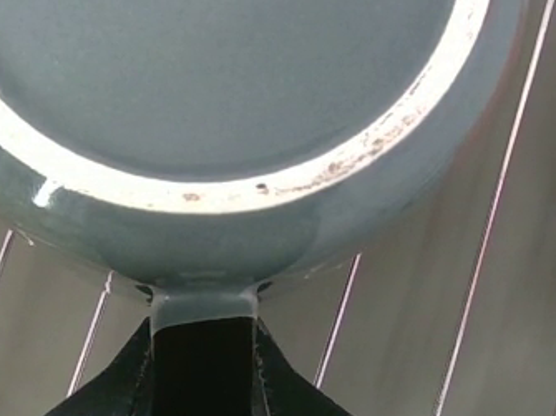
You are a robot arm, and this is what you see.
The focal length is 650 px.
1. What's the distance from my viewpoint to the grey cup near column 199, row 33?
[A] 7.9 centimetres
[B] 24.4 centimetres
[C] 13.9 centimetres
A
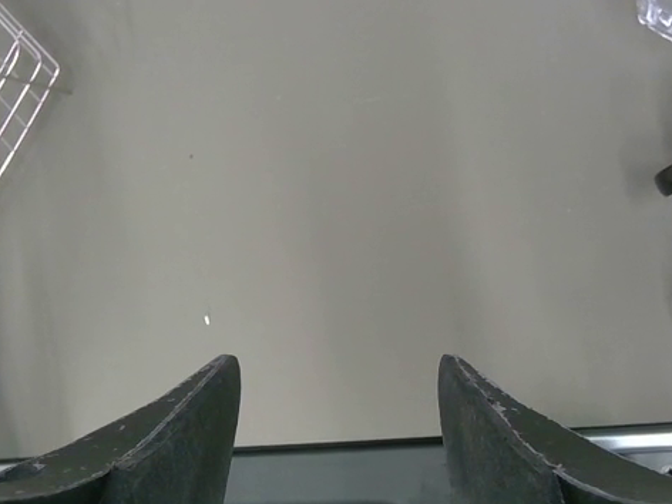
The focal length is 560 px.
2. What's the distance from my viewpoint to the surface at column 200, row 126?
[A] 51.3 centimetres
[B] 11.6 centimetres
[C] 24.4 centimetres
A
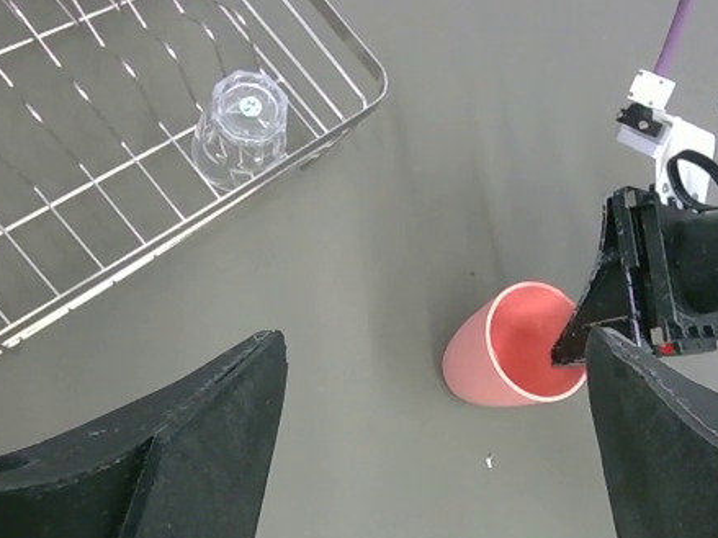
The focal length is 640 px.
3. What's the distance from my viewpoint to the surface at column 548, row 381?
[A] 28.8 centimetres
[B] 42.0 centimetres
B
